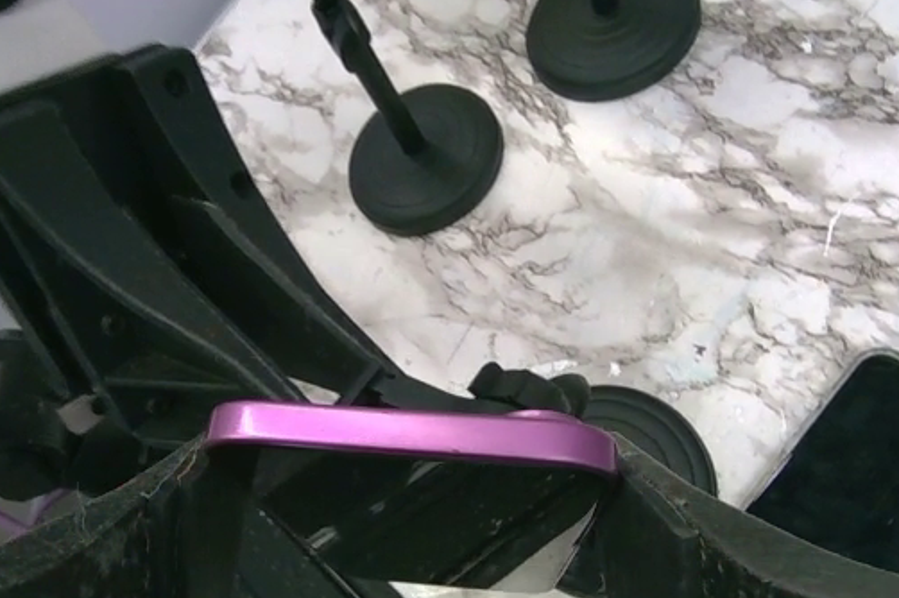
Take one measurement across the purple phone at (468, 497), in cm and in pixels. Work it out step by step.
True size ~ 6.4 cm
Edges: (257, 491), (599, 502)
Apparent size = sqrt((599 - 257)**2 + (502 - 491)**2) = 342 px
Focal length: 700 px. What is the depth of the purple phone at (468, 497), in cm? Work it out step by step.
Distance = focal length * true size / apparent size = 700 * 6.4 / 342 = 13.1 cm
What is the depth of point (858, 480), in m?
0.323
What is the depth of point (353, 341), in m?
0.198
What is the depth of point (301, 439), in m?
0.109
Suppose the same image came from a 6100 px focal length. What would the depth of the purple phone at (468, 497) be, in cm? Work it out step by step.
Distance = focal length * true size / apparent size = 6100 * 6.4 / 342 = 114.2 cm
